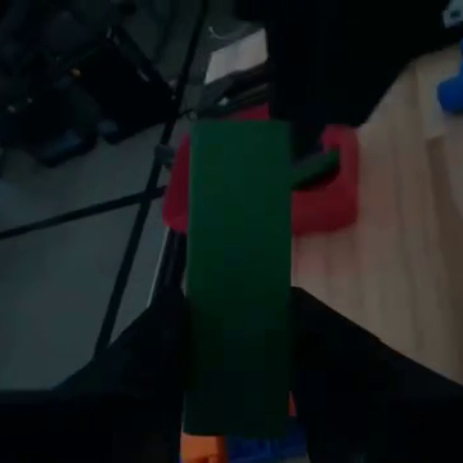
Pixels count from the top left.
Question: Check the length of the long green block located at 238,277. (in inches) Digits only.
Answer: 2.8

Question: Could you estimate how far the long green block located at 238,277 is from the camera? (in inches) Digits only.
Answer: 3.8

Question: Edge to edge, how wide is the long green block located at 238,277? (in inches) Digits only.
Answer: 0.9

